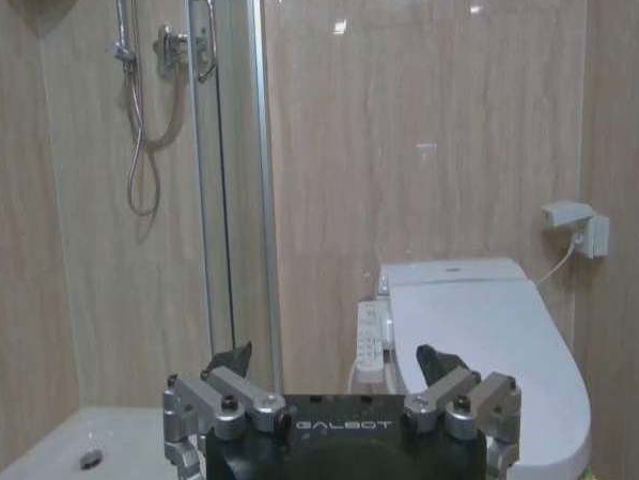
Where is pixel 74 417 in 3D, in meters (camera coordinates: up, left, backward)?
(-0.529, 0.976, -1.365)

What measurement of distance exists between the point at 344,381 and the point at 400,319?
0.52 meters

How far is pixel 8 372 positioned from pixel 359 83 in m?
1.41

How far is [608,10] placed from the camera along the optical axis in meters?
1.03

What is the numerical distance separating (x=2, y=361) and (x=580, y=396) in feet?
5.33

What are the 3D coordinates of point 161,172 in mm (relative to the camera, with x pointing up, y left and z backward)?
(190, 598, -1313)

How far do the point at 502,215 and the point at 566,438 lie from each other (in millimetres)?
781

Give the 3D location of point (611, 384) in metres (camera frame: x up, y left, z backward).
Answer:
(-0.319, -0.860, -1.004)

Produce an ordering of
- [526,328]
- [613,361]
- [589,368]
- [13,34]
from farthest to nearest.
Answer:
[13,34]
[589,368]
[613,361]
[526,328]

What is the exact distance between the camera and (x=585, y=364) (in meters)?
1.12

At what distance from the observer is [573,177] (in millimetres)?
1172

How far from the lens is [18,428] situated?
1.20 metres

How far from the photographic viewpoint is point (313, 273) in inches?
50.88

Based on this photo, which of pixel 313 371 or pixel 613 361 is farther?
pixel 313 371

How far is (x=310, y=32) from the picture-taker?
1246mm

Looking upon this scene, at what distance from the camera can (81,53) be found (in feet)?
4.33

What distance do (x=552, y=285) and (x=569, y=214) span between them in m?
0.23

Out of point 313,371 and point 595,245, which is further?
point 313,371

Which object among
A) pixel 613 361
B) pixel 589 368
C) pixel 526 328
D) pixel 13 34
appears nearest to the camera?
pixel 526 328

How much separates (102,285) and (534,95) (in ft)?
5.48

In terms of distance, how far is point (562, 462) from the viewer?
0.50 m

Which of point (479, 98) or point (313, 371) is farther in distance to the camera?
point (313, 371)

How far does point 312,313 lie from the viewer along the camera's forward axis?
1.30 m
